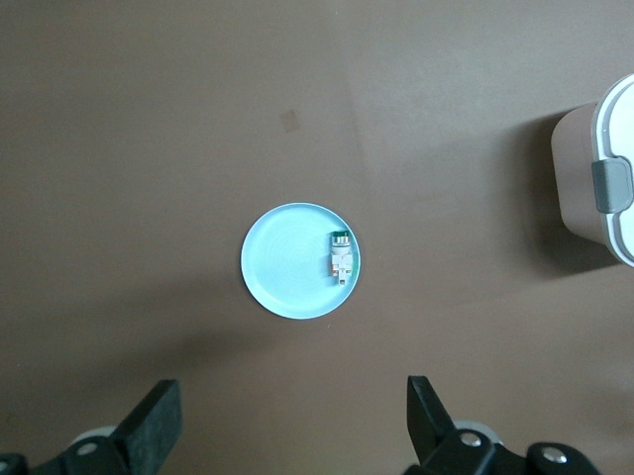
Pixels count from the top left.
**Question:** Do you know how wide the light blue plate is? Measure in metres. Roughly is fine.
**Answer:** 0.19 m.

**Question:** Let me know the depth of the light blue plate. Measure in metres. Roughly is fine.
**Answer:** 0.62 m.

